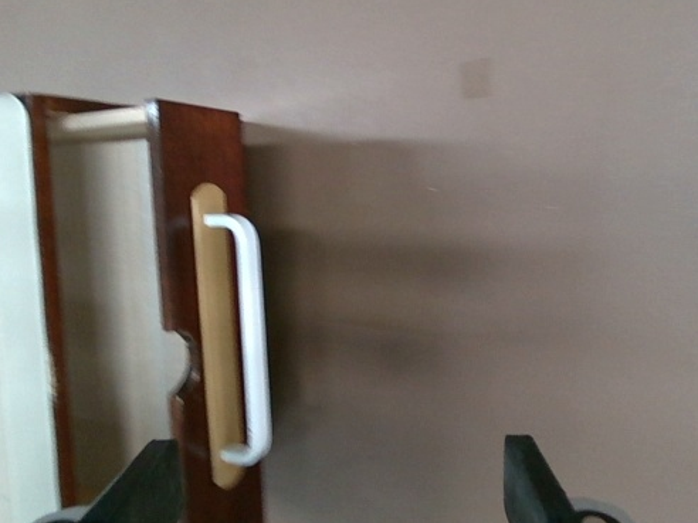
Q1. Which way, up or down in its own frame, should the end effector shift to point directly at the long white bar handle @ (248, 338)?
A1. Down.

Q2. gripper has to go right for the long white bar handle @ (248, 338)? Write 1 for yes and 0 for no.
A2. 0

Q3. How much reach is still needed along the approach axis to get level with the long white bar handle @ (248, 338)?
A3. Roughly 20.4 cm.

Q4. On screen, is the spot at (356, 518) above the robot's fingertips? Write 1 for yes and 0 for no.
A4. 0.

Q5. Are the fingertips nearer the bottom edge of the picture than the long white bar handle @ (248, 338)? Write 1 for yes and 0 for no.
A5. 1.

